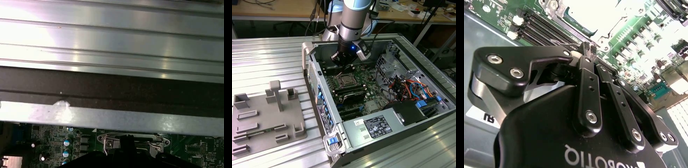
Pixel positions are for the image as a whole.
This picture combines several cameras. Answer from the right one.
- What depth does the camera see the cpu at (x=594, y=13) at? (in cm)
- Around 15.1cm.
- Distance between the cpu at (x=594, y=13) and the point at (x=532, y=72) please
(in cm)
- Around 10.1cm.
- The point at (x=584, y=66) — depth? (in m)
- I'd estimate 0.116m.
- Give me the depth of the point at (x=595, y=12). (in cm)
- It's about 15.1cm away.
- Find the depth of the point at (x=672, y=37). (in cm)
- Approximately 16.7cm.
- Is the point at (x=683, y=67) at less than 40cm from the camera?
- yes
